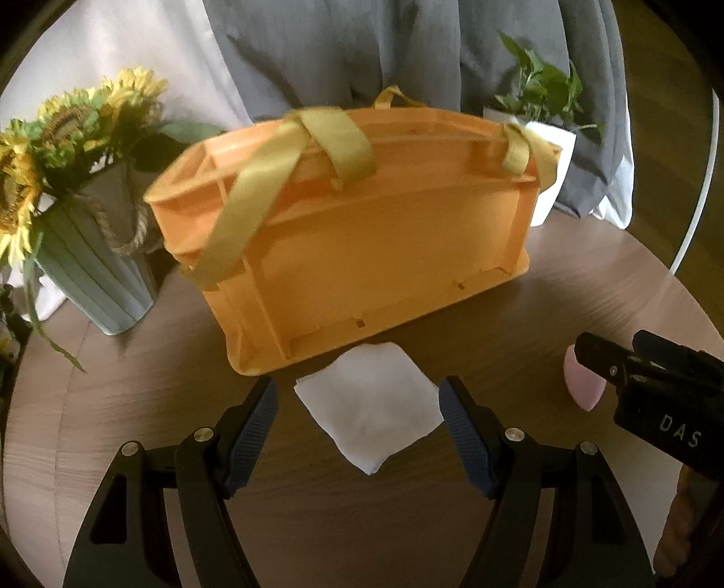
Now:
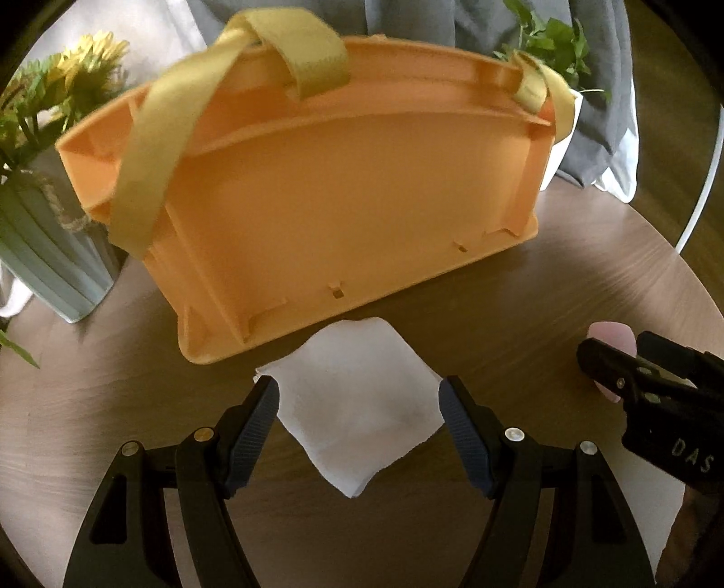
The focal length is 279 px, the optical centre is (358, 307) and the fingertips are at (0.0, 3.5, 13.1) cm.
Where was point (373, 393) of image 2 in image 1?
[386, 400]
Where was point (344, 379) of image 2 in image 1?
[363, 389]
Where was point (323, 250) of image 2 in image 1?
[351, 290]
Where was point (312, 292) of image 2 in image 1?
[340, 322]
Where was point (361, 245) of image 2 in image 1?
[379, 287]
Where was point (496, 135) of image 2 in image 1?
[488, 195]
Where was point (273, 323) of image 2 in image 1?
[309, 345]
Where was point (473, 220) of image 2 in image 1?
[471, 262]
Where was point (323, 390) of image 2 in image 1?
[347, 397]
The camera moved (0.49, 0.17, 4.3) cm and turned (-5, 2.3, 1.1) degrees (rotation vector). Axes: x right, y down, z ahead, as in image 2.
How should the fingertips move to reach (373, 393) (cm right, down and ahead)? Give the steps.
Match in image 1: (386, 400)
Lens distortion: too large to triangulate
Depth by eye ≈ 12.7 cm
Right of the camera ≈ 0.7 cm
Down from the camera ≈ 4.1 cm
From the fingertips = (right, down, depth) - fingertips = (0.7, 4.1, 12.7) - (0.0, 3.5, 13.1) = (0.7, 0.6, -0.4) cm
Is that point where the fingertips would close? yes
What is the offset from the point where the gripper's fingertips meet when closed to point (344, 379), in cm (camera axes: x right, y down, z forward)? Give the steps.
Match in image 1: (363, 389)
Lens distortion: too large to triangulate
Depth by eye ≈ 13.2 cm
Right of the camera = (x - centre x) × depth / focal length = (344 - 358) × 13.2 / 279 = -0.7 cm
Down from the camera = (y - centre y) × depth / focal length = (379 - 307) × 13.2 / 279 = 3.4 cm
From the fingertips = (right, down, depth) - fingertips = (-0.7, 3.4, 13.2) - (0.0, 3.5, 13.1) = (-0.7, -0.1, 0.1) cm
Is that point where the fingertips would close? yes
